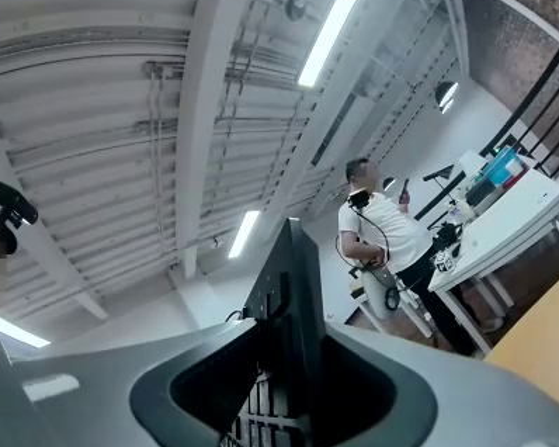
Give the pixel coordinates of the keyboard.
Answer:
(288,346)

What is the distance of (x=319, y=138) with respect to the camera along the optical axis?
2.899 meters

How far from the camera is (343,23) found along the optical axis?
3.904 feet

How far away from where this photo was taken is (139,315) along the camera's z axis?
10.112ft

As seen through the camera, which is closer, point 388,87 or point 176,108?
point 176,108

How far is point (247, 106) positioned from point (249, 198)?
169.0cm

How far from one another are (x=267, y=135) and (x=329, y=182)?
2520 mm

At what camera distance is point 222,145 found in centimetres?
231.8

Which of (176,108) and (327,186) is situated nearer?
(176,108)

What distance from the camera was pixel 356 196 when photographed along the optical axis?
125.6 centimetres

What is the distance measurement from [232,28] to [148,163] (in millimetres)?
1440

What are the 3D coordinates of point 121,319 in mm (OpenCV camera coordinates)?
(-2605, 1583, 2908)

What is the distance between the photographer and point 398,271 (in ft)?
4.046

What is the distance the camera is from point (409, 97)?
161.47 inches

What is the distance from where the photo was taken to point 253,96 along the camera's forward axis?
6.668 ft

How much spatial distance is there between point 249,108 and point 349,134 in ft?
6.000

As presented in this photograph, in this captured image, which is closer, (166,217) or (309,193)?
(166,217)

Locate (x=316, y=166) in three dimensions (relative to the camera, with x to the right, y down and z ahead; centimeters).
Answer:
(62.6, -96.6, 349.1)
